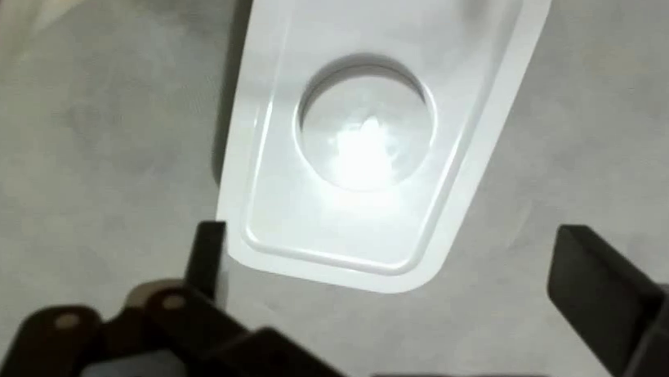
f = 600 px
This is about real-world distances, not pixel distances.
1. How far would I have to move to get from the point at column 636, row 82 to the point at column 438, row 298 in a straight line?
about 14.1 cm
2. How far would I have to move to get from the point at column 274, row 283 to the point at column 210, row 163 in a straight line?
about 7.8 cm
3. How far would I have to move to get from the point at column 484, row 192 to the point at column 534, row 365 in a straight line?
about 12.2 cm
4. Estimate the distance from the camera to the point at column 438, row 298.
about 32.8 cm
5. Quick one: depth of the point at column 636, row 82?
about 26.8 cm
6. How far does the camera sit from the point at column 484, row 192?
about 29.5 cm
